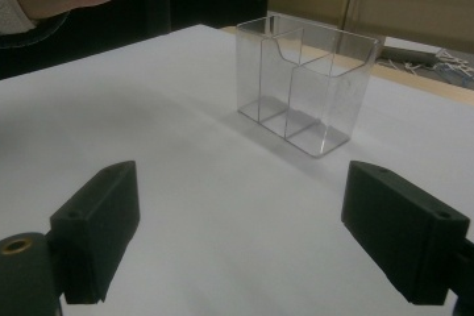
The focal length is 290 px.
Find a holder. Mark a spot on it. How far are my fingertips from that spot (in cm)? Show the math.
Where the fingertips would meet: at (236, 179), depth ≈ 11.2 cm
Holder: at (304, 82), depth ≈ 25.0 cm
Forward = object depth − fingertip depth = 25.0 − 11.2 = 13.8 cm
Right of the fingertips ≈ 7.1 cm
Down from the fingertips ≈ -7.5 cm
Straight-line distance = √(forward² + right² + down²) = √(13.8² + 7.1² + (-7.5)²) = 17.2 cm
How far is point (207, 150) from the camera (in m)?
0.301
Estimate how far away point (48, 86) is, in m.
0.430
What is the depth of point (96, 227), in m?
0.067
